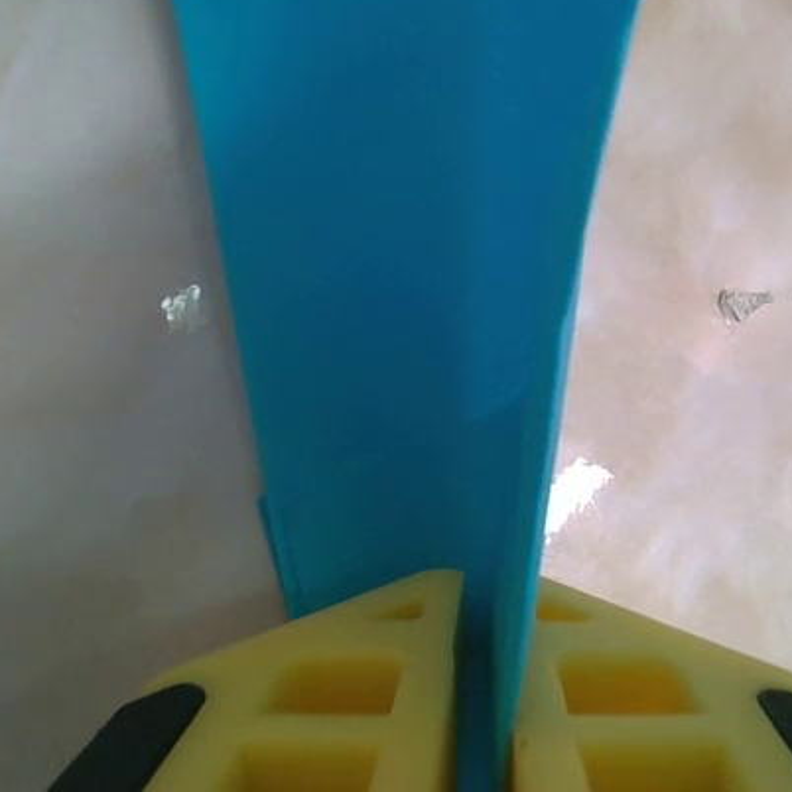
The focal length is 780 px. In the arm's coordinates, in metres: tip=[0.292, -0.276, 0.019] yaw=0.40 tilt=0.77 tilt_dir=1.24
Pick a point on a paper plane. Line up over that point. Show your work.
Paper plane: pixel (408, 203)
Where the gripper would land: (464, 601)
Error right in the picture ≈ -0.009 m
Error up in the picture ≈ 0.049 m
Picture right, in the arm's axes = (cos(yaw), sin(yaw)) = (cos(0.40), sin(0.40)) = (0.921, 0.389)
Picture up, in the arm's axes = (-sin(yaw), cos(yaw)) = (-0.389, 0.921)
Move = error right * picture right + error up * picture up = -0.009 * (0.921, 0.389) + 0.049 * (-0.389, 0.921) = (-0.027, 0.042) m
Goal = tip + move = (0.292, -0.276) + (-0.027, 0.042) = (0.265, -0.234) m
Distance to move = sqrt((-0.027)^2 + 0.042^2) = 0.050 m
Lined up before the move (within 0.02 m)? 0.050 >= 0.02, so no
